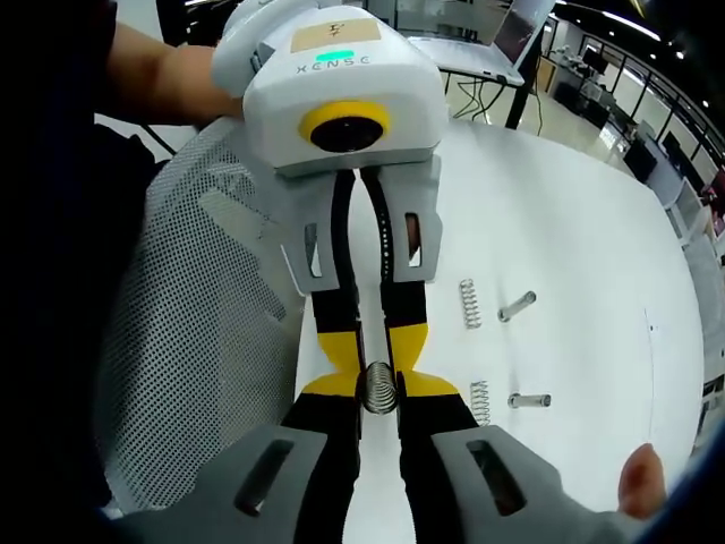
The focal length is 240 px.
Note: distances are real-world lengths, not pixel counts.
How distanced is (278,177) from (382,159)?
0.050 metres

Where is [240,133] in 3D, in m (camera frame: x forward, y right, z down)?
(0.190, -0.133, -0.139)

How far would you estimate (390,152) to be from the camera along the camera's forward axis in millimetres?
89

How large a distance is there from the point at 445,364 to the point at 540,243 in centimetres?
21.9

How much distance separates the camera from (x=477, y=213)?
29.8cm

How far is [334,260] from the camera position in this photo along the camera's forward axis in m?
0.115

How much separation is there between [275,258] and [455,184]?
0.882ft

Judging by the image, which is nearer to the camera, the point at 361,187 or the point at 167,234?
the point at 167,234

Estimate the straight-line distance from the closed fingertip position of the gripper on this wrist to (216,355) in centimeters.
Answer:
13.7

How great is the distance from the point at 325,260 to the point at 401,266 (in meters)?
0.037

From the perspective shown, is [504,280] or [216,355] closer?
[216,355]

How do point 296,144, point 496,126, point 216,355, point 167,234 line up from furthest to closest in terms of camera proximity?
point 496,126 > point 216,355 > point 167,234 > point 296,144

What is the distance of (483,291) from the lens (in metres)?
0.245

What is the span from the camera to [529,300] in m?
0.178

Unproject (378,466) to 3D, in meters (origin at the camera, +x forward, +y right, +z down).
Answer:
(0.164, 0.007, 0.179)

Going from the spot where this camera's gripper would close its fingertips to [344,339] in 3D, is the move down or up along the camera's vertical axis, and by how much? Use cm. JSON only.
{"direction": "up", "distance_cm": 2.6}

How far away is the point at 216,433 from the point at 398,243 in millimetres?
207

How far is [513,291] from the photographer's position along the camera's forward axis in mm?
243

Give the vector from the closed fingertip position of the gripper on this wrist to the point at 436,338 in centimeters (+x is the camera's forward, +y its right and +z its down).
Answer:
(9.8, 6.0, 0.6)

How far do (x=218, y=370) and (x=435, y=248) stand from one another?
190 mm

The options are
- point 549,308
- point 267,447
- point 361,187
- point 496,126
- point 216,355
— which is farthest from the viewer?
point 496,126

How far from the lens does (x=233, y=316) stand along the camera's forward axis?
0.189m

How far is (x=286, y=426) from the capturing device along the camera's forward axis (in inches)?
2.38

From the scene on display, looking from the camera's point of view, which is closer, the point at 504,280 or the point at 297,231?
the point at 297,231

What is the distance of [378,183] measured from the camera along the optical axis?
109 millimetres

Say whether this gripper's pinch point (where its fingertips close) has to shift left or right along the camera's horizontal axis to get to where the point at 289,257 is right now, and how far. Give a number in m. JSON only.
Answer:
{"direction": "left", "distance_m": 0.045}

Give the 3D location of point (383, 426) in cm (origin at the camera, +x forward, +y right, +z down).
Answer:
(18.4, 1.1, 14.3)
